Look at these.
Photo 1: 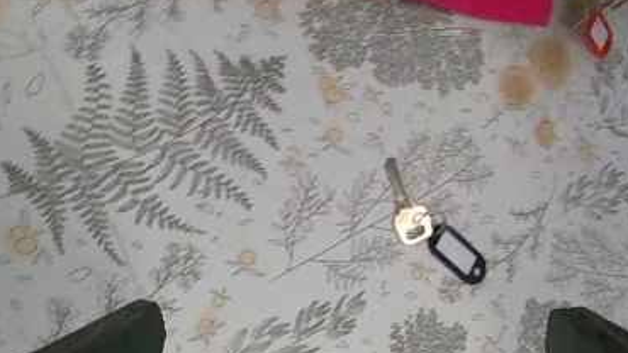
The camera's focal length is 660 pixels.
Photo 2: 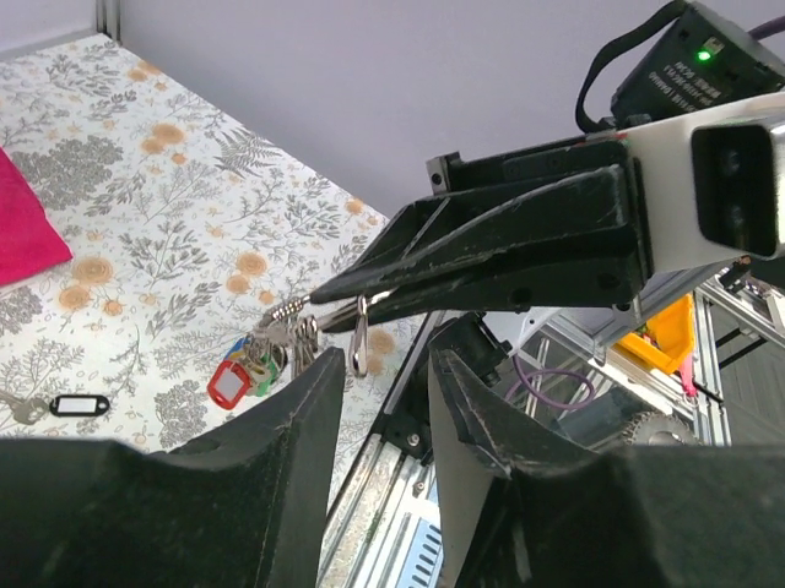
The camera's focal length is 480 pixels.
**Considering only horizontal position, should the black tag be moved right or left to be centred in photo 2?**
right

